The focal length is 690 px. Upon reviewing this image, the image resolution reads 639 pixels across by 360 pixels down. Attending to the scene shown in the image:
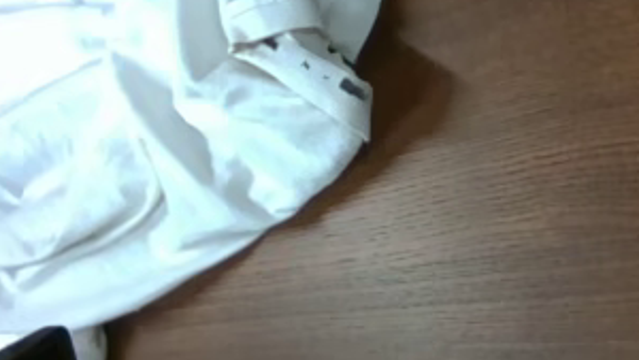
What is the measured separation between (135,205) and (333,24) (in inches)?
6.71

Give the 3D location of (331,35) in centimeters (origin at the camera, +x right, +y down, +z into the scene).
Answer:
(0.6, -6.9, 32.9)

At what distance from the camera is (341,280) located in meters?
0.350

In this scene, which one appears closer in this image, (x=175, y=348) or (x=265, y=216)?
(x=265, y=216)

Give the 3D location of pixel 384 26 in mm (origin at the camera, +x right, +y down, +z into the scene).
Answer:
(33, -77, 340)

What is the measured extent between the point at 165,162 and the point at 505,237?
184 millimetres

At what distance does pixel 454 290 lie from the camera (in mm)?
309

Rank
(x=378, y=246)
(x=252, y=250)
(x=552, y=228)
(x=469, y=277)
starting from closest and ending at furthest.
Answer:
(x=552, y=228) → (x=469, y=277) → (x=378, y=246) → (x=252, y=250)

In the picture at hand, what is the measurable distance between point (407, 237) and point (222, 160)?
0.339 ft

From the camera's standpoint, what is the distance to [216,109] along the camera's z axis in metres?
0.351

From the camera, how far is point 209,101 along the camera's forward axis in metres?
0.352

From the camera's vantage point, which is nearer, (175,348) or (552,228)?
(552,228)

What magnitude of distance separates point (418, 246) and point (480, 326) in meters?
0.046

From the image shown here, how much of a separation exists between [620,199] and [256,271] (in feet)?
0.664

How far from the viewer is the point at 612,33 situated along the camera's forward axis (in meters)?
0.264

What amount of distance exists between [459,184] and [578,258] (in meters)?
0.063

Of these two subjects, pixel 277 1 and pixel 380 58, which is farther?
pixel 380 58

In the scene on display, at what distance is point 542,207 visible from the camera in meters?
0.282

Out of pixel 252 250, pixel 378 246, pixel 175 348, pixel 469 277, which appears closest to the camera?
pixel 469 277

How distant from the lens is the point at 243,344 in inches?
15.45

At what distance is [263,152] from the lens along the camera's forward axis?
344mm

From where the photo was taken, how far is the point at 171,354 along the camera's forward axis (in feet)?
1.415

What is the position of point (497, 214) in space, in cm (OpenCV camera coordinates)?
(7.8, 1.5, 29.6)
